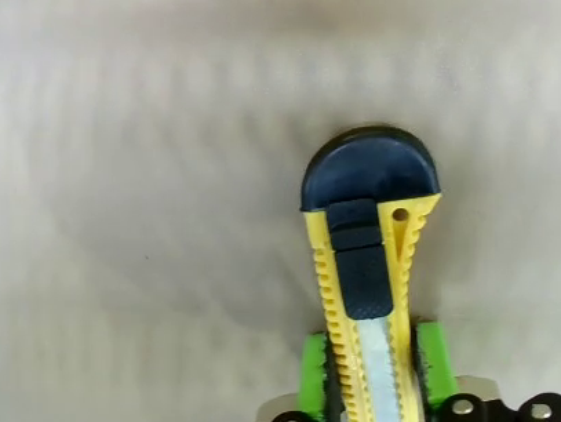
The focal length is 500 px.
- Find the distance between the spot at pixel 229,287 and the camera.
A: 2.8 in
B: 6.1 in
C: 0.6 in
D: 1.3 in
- B: 6.1 in
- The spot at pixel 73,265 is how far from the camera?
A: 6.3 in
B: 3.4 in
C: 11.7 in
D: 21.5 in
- A: 6.3 in
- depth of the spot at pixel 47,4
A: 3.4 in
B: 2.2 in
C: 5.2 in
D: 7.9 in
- C: 5.2 in
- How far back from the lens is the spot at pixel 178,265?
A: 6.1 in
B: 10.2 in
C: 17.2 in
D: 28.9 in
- A: 6.1 in
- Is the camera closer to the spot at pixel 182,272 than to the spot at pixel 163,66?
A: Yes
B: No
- B: No
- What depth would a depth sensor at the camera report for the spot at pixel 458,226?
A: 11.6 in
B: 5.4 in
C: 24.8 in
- B: 5.4 in
